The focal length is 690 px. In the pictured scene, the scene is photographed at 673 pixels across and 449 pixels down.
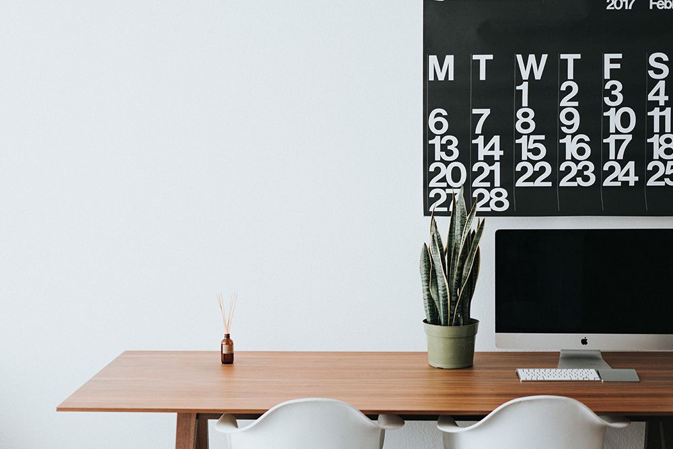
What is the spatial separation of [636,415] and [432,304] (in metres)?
0.71

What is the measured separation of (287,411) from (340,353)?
0.79 meters

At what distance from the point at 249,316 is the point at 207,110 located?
817mm

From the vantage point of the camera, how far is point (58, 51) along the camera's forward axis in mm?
2691

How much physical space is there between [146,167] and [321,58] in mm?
799

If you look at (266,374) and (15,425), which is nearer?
(266,374)

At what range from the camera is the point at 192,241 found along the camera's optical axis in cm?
271

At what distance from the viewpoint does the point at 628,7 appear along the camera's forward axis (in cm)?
254

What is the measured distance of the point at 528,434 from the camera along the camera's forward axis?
1.81 meters

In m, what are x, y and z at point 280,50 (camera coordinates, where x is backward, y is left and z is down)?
(-2.65, 0.21, -0.67)

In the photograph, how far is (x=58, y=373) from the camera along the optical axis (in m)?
2.77

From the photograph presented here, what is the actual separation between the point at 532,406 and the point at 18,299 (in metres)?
2.02

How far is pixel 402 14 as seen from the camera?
2617 millimetres

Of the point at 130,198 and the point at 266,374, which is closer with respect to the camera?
the point at 266,374

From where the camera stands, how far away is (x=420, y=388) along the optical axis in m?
2.07

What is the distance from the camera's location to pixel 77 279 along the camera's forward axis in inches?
107

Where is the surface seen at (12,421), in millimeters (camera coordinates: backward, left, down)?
(-2779, 1303, 790)

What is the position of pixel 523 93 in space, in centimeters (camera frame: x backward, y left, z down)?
(-257, -70, -49)

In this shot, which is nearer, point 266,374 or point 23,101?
point 266,374

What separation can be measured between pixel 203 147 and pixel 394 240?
823 mm

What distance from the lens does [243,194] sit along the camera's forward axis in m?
2.68
